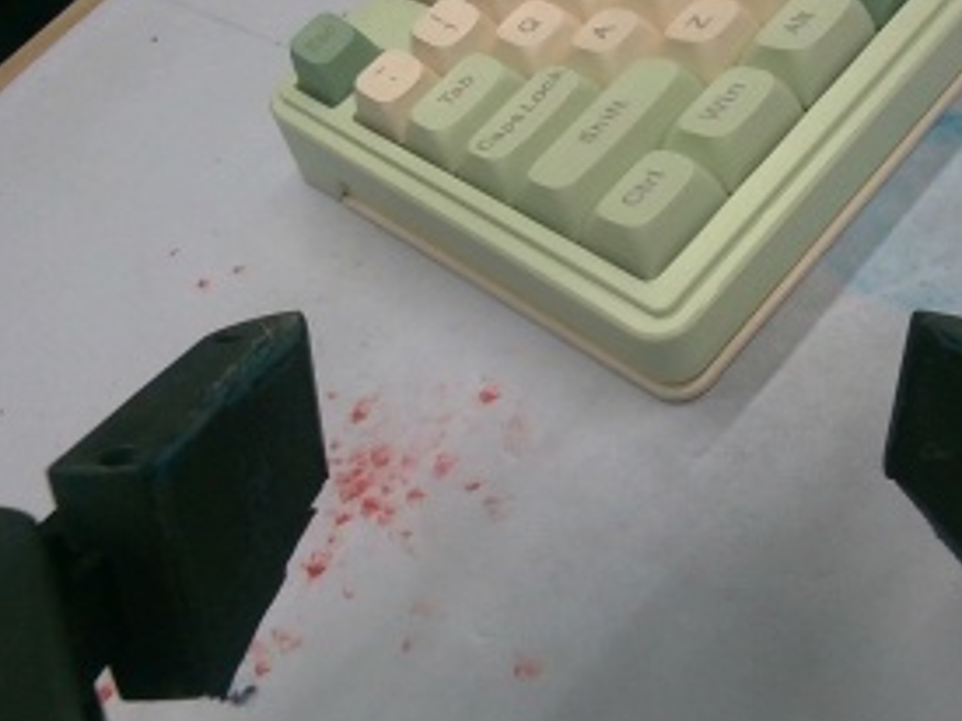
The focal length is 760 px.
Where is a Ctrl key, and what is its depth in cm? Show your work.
Position in the image: (334, 50)
Opposite edges: (302, 90), (353, 27)
Apparent span = √((353 - 302)² + (90 - 27)²) = 81 px
True span ≈ 2.0 cm
Depth = focal length × true span / apparent span = 760 × 2.0 / 81 = 18.8 cm
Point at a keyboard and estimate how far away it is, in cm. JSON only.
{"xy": [624, 145], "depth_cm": 14.4}
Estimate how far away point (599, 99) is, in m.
0.152
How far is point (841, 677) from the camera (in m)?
0.114
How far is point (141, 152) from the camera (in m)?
0.272
